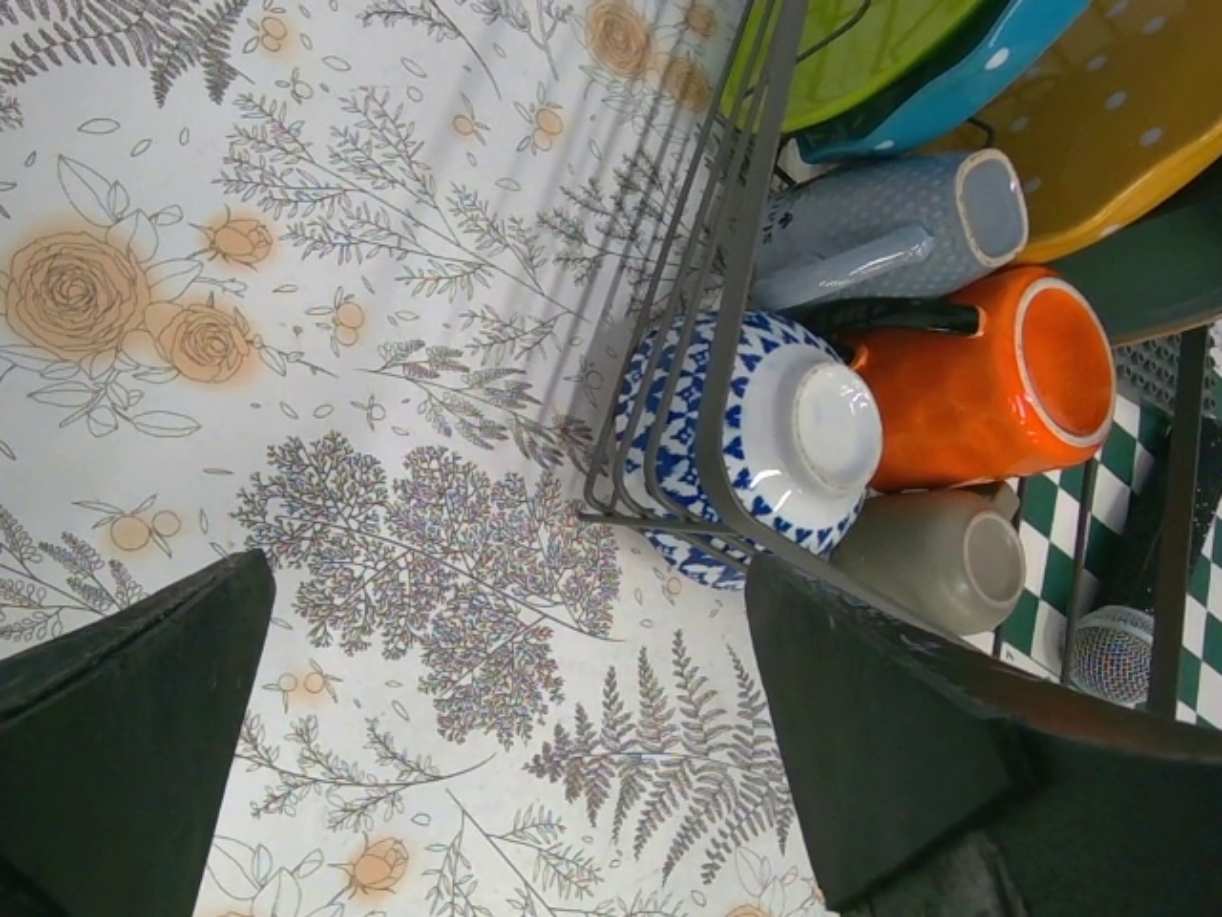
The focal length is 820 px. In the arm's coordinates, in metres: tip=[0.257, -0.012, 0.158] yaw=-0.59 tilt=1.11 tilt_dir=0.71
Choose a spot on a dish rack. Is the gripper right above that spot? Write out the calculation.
Dish rack: pixel (669, 319)
Going straight down, the gripper lands at: (297, 587)
Gap right in the picture: about 0.136 m
Gap up in the picture: about 0.108 m
Picture right, in the arm's axes = (cos(yaw), sin(yaw)) = (cos(-0.59), sin(-0.59)) = (0.831, -0.556)
Picture up, in the arm's axes = (-sin(yaw), cos(yaw)) = (0.556, 0.831)
Move = gap right * picture right + gap up * picture up = 0.136 * (0.831, -0.556) + 0.108 * (0.556, 0.831) = (0.173, 0.014) m
Target = tip + move = (0.257, -0.012) + (0.173, 0.014) = (0.430, 0.002) m
Distance to move = sqrt(0.173^2 + 0.014^2) = 0.174 m
Lined up (within 0.02 m)? 0.174 >= 0.02, so no
